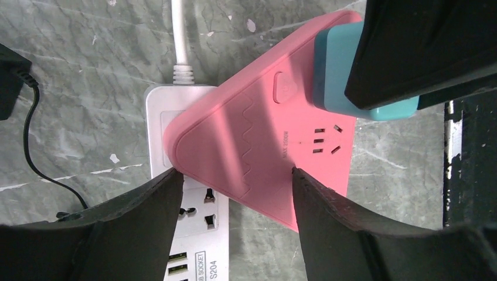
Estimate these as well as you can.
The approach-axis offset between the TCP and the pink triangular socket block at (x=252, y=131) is 0.9 centimeters.
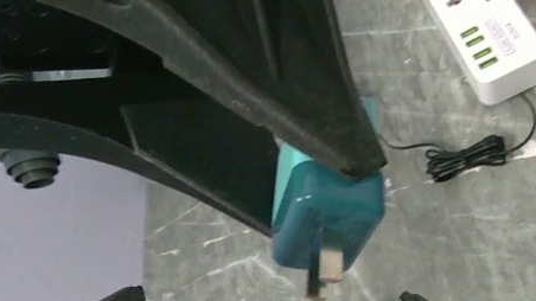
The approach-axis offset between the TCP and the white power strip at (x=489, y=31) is 25.3 centimeters.
